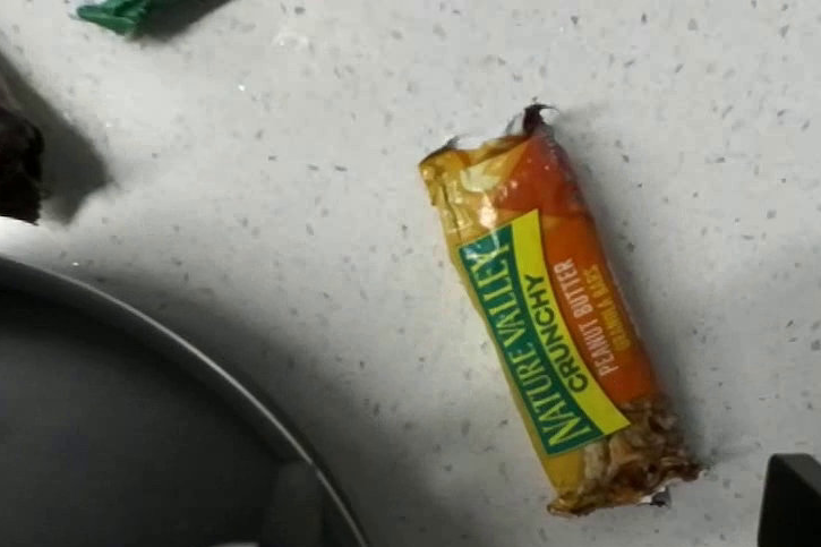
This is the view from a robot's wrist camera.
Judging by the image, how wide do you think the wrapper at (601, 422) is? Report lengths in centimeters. 3.7 centimeters.
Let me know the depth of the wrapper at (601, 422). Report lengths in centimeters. 23.4 centimeters.
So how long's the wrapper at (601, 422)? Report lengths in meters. 0.111 meters.
